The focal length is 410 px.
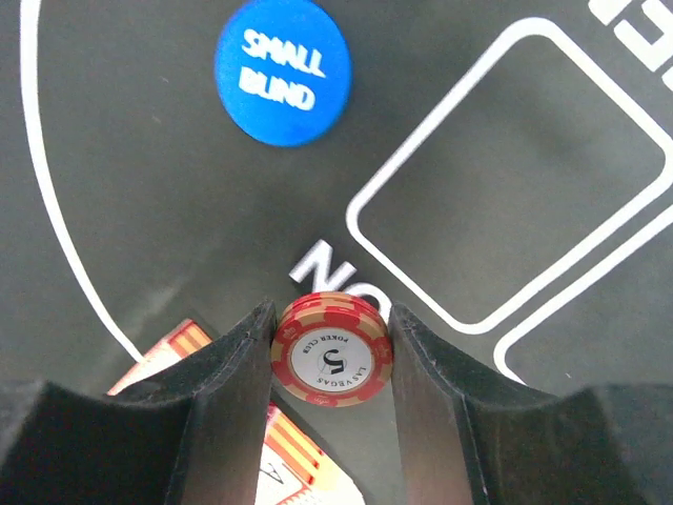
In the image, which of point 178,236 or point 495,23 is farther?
point 178,236

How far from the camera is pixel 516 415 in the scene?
0.147 ft

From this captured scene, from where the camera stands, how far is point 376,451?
7.50 inches

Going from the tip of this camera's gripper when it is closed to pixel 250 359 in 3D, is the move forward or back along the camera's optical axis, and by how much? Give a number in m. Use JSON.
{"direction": "back", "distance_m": 0.048}

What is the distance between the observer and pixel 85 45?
6.25 inches

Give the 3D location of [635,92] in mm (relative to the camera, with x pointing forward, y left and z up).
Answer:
(126, -92, 51)

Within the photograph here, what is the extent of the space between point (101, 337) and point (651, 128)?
9.58 inches

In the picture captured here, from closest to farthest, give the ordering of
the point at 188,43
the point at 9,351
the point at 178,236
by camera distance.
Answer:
the point at 188,43 < the point at 178,236 < the point at 9,351

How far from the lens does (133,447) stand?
50mm

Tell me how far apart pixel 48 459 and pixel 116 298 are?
0.177 meters

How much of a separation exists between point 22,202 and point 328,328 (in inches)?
6.37

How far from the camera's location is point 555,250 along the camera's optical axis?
0.478 feet

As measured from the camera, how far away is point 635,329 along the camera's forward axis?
14.8 centimetres

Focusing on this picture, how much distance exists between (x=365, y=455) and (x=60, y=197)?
7.18 inches

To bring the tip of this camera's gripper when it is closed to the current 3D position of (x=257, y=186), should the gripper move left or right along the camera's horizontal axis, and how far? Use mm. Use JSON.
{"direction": "left", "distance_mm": 30}

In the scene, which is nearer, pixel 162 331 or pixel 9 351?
pixel 162 331

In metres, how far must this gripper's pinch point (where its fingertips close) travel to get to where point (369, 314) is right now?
0.020

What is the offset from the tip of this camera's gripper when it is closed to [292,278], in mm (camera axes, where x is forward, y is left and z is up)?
(22, 17, 11)

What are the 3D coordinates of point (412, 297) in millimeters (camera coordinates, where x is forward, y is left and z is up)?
(162, -30, -16)

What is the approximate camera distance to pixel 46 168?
0.591 ft

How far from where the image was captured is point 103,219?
18.2cm

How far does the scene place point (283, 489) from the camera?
0.181 meters

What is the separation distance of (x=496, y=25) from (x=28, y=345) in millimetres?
262

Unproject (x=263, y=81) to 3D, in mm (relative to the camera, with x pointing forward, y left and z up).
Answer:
(145, 26, 62)

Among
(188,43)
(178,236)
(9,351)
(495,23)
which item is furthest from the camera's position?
(9,351)

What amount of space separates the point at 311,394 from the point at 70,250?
13.6 cm

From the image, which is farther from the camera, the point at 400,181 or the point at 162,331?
the point at 162,331
